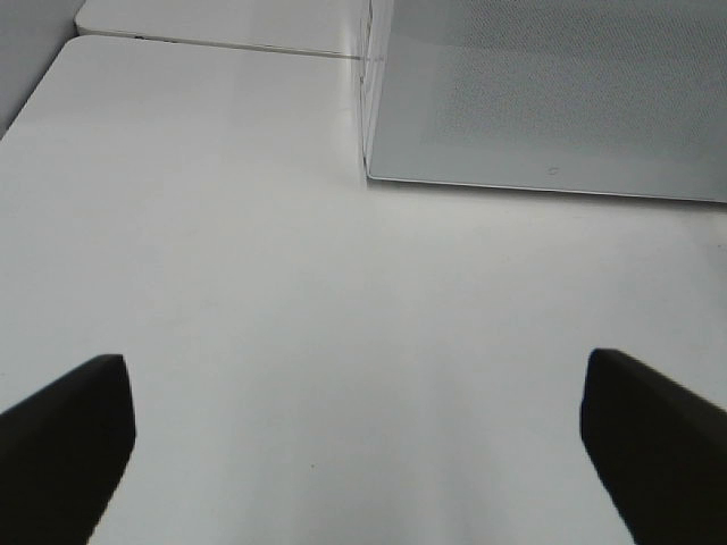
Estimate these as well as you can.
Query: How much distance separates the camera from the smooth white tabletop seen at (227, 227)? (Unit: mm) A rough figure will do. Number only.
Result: 501
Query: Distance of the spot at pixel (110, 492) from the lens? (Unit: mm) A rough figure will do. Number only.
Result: 111
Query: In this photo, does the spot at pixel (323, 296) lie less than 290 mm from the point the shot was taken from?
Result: No
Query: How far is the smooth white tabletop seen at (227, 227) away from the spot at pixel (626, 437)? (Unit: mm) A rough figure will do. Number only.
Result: 433
